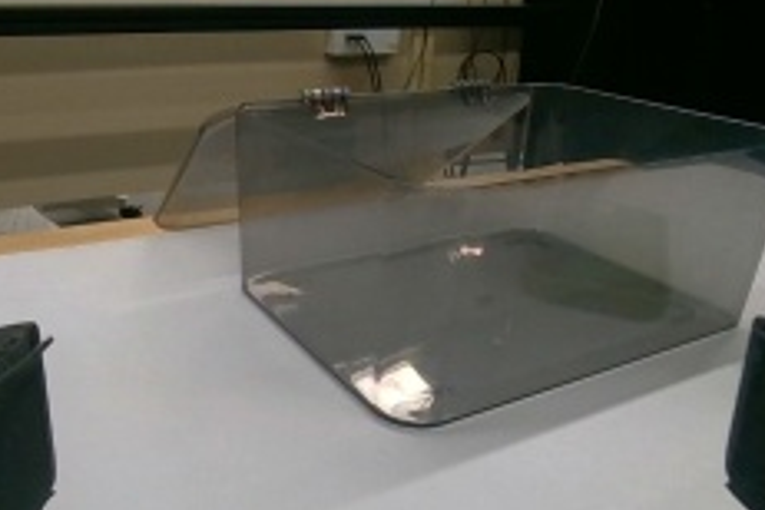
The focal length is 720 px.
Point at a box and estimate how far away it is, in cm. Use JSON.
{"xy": [505, 233], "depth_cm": 25.5}
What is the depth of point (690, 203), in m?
0.301
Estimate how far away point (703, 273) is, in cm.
32.8
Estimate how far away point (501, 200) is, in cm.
24.8
